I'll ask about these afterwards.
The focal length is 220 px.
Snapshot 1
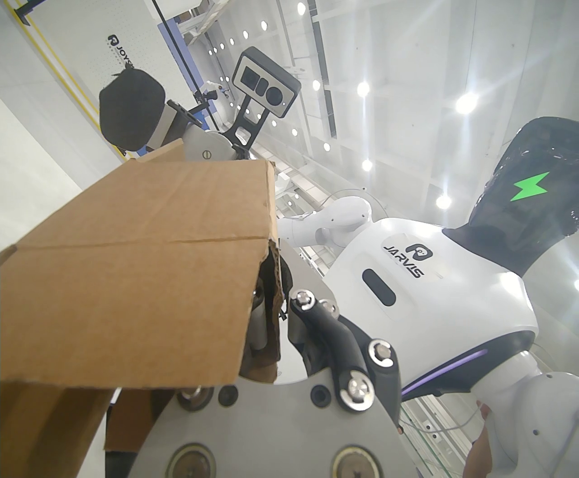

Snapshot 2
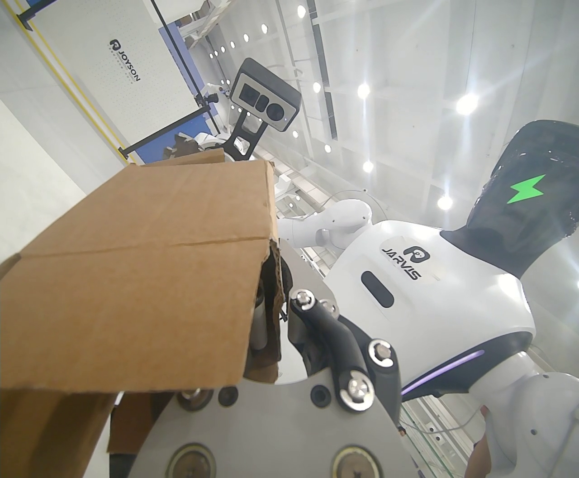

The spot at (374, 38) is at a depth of 11.5 feet.
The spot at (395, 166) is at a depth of 14.7 feet.
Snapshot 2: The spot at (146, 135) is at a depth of 8.2 feet.
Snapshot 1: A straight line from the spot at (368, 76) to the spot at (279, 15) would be 8.0 feet long.
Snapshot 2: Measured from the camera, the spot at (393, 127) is 13.6 feet away.
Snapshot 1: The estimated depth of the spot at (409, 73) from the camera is 11.3 feet.
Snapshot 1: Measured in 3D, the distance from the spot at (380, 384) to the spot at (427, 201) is 17.8 feet.
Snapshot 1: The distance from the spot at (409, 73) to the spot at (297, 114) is 10.0 feet.
